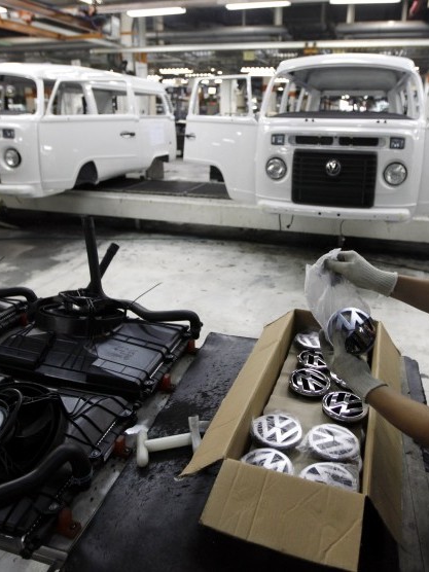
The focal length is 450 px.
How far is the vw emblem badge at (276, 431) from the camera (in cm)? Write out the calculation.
Endpoints: (250, 431), (303, 431)
Physical span ≈ 18.9 cm
Span in the image = 303 − 250 = 53 px
Depth = focal length × physical span / span in the image = 450 × 18.9 / 53 = 160.5 cm
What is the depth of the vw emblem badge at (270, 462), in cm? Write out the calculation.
Endpoints: (241, 458), (293, 472)
Physical span ≈ 17.6 cm
Span in the image = √((293 − 241)² + (472 − 458)²) = 54 px
Depth = focal length × physical span / span in the image = 450 × 17.6 / 54 = 146.7 cm
